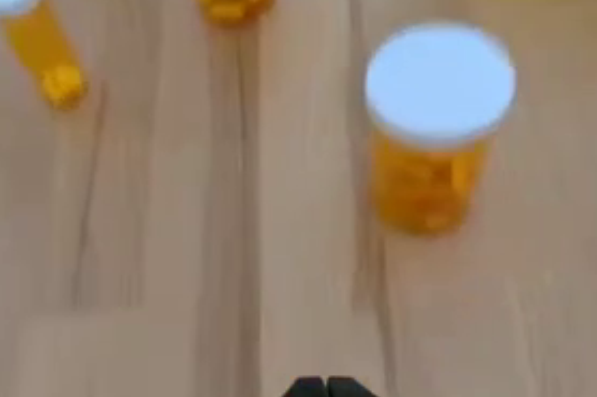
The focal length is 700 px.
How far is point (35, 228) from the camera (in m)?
0.290
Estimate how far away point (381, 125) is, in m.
0.214
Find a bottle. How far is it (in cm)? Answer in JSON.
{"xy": [439, 74], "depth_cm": 21.4}
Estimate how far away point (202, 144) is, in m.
0.296
